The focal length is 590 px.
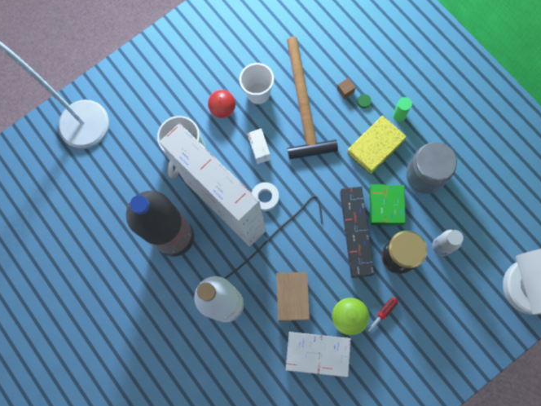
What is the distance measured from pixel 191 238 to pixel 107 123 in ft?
1.117

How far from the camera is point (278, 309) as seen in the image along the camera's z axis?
120.3 centimetres

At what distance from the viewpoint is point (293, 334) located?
1166mm

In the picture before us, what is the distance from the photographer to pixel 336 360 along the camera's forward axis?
1152 millimetres

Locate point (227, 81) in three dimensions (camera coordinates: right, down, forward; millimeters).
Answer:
(-100, -282, 1376)

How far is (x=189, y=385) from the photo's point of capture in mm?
1218

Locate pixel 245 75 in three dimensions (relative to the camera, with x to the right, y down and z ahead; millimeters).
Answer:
(-56, -284, 1316)

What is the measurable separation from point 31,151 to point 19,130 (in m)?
0.063

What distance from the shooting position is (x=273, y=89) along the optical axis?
1.367m

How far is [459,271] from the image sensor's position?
1.253 metres

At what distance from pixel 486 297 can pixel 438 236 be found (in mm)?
164

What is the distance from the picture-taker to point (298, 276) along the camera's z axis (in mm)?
1218

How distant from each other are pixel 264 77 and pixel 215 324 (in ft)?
1.837

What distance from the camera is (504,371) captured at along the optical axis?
2.015m

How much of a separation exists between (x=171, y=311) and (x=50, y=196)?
385 mm

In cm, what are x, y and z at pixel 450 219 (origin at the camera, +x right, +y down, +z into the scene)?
(38.7, 3.6, 128.0)

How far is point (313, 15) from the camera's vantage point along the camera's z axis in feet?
4.619
